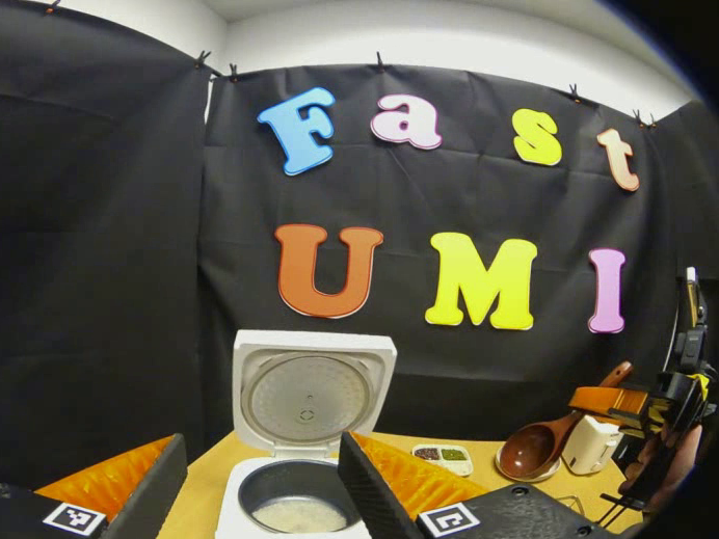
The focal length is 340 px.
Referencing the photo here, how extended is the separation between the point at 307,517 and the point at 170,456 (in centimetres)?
44.9

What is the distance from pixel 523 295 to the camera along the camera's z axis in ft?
2.908

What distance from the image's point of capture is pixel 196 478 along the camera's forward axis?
1.545 feet

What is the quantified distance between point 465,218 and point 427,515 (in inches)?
36.70

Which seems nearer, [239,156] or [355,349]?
[355,349]

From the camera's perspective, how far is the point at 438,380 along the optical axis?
35.03 inches

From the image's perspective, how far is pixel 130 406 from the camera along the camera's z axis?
664mm

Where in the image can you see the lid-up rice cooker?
(297, 530)

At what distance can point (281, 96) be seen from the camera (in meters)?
0.976

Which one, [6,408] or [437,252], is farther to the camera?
[437,252]

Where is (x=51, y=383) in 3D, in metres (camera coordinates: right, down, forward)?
(-0.684, 0.292, 0.464)

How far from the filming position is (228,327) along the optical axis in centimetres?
94.1

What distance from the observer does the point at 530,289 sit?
88.4cm

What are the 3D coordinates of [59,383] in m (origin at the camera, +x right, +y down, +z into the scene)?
(-0.675, 0.297, 0.485)

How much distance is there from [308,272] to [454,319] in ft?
1.471

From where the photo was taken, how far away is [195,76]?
85.3cm

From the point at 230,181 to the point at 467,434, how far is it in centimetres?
115.8

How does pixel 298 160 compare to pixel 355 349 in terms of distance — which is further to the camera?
pixel 298 160
